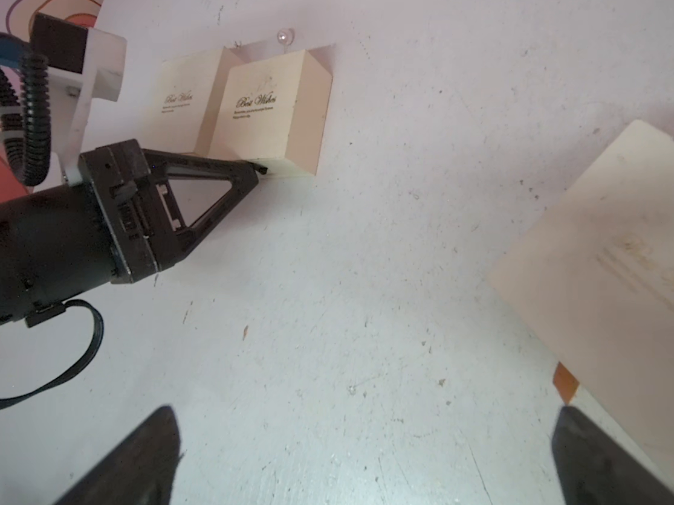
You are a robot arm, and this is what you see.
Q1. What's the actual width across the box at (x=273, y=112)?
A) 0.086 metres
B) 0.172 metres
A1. A) 0.086 metres

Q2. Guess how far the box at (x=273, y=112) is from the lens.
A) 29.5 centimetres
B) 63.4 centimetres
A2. A) 29.5 centimetres

